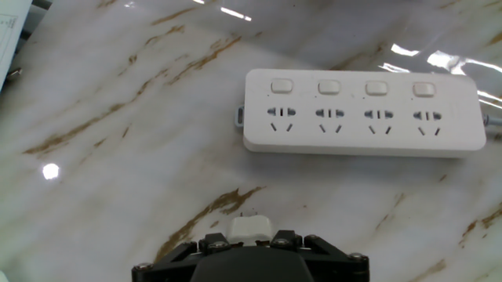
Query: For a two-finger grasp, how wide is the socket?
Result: 7.7 cm or so.
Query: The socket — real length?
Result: Approximately 20.7 cm.
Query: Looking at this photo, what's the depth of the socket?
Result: Approximately 30.8 cm.
